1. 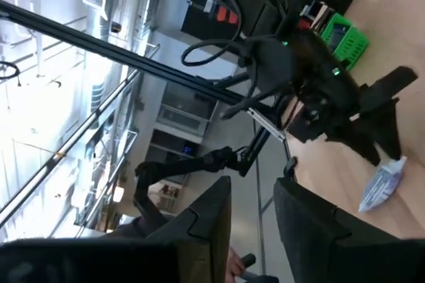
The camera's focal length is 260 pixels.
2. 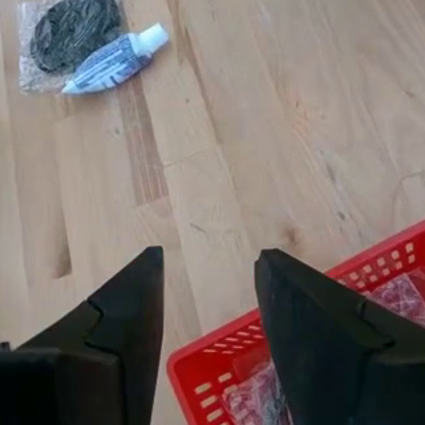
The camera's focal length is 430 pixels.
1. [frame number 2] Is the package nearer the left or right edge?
Left
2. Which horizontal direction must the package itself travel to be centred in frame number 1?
Left
